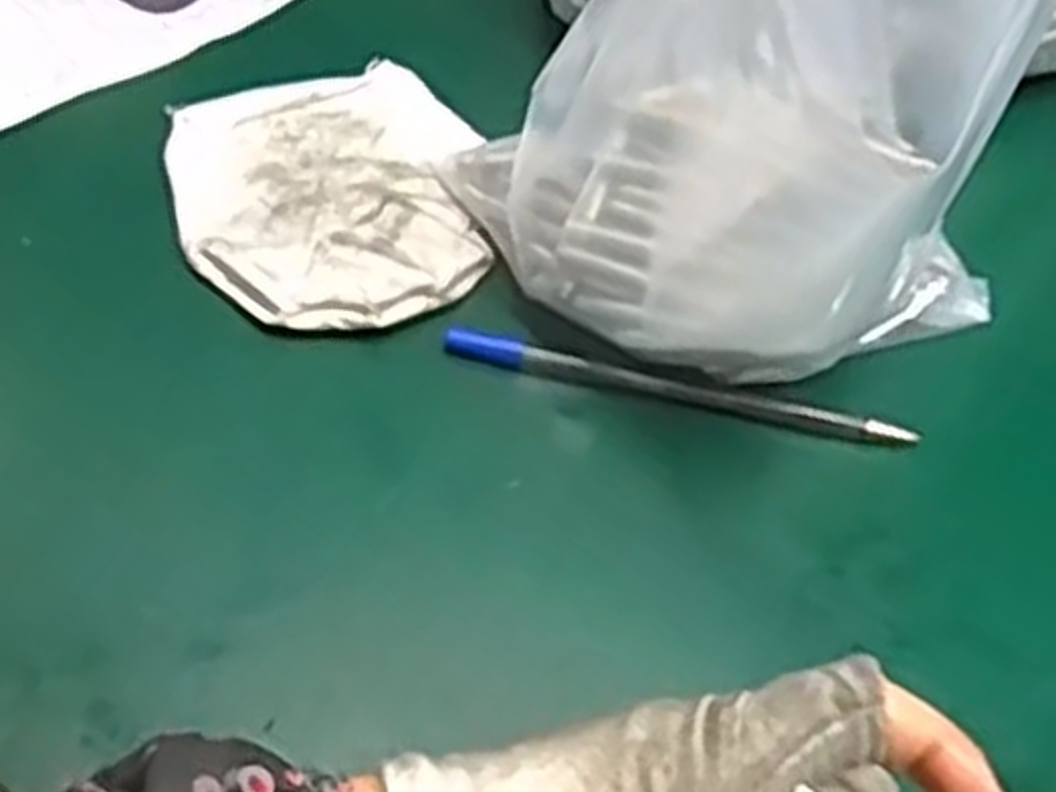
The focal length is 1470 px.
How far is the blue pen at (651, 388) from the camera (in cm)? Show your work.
Edge pixels: (442, 340), (917, 445)
Physical span parallel to the image plane ≈ 14.9 cm
Apparent span = √((917 - 442)² + (445 - 340)²) = 486 px
Distance from the camera = focal length × physical span / apparent span = 1470 × 14.9 / 486 = 45.1 cm
